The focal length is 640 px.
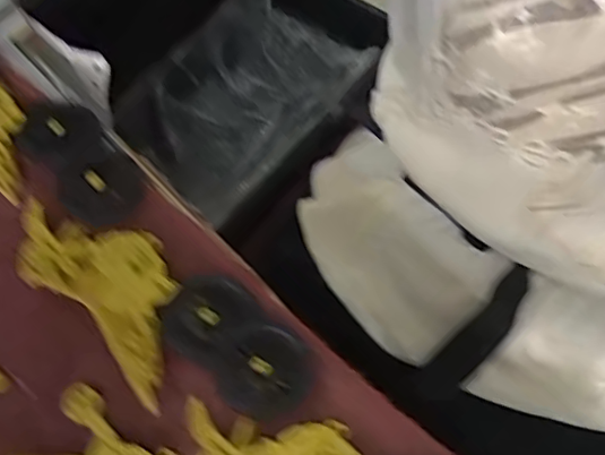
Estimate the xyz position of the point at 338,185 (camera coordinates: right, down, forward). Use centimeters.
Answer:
(2.4, -2.7, 41.7)

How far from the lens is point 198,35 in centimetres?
109.3

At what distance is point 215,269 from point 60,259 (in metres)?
0.067

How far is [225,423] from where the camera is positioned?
0.242m

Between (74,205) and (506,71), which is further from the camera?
(74,205)

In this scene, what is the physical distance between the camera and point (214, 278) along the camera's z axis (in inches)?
10.89

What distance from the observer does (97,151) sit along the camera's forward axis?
310 millimetres

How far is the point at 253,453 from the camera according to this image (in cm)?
23.5

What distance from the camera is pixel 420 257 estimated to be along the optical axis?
0.400 metres

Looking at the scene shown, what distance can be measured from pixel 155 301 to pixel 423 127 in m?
0.171

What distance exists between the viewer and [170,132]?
1.029 meters

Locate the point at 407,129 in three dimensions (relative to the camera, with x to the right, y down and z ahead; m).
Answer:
(0.060, -0.055, 0.364)

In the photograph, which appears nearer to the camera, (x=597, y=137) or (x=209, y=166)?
(x=597, y=137)

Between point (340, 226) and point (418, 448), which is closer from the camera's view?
point (418, 448)

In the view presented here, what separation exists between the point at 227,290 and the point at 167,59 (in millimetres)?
865

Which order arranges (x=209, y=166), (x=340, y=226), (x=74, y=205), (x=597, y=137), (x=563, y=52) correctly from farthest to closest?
1. (x=209, y=166)
2. (x=340, y=226)
3. (x=74, y=205)
4. (x=597, y=137)
5. (x=563, y=52)

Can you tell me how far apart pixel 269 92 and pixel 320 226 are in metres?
0.676

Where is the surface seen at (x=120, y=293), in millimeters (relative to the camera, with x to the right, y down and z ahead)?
(-77, 28, 270)

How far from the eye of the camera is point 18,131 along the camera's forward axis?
0.314m

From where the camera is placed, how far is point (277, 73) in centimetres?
106.1

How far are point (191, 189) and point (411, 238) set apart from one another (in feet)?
2.167

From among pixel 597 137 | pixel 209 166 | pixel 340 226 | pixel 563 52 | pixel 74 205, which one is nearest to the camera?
pixel 563 52

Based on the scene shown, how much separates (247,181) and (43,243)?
64.2 centimetres
